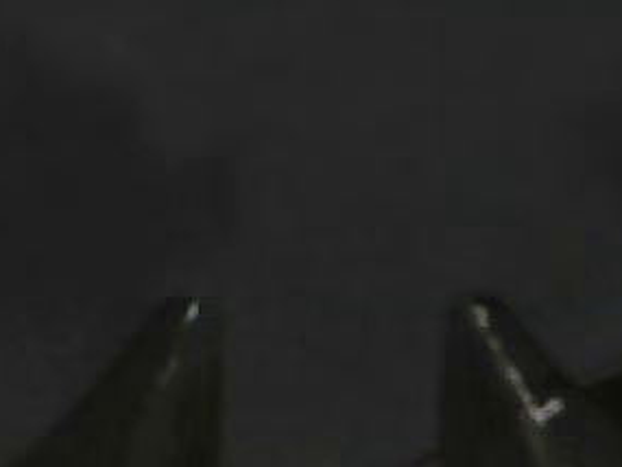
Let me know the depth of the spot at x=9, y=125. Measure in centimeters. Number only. 26.3
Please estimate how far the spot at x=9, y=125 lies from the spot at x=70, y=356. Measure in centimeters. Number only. 5.9
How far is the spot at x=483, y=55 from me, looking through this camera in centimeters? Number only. 26.8
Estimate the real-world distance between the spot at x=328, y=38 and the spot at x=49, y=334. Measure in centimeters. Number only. 10.0
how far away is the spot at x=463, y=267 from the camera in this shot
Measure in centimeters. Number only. 27.2
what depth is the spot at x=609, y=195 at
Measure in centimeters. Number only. 27.2
